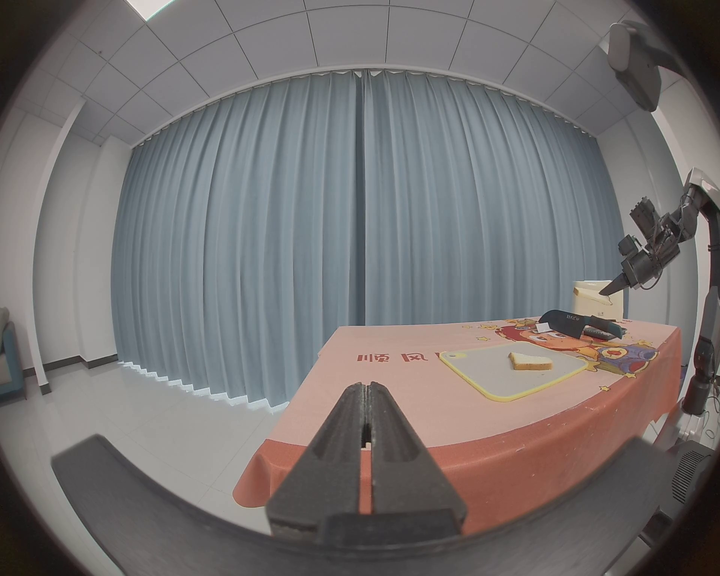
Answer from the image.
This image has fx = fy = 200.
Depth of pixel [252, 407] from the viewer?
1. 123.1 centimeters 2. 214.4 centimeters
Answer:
1
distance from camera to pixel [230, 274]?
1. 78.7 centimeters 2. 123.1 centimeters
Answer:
2
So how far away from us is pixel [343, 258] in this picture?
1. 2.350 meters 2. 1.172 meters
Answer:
2
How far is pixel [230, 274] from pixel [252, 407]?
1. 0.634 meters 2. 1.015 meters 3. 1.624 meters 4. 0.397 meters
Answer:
2
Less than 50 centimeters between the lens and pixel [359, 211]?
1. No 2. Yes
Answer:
1
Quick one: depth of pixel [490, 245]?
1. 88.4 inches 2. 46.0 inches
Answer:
2
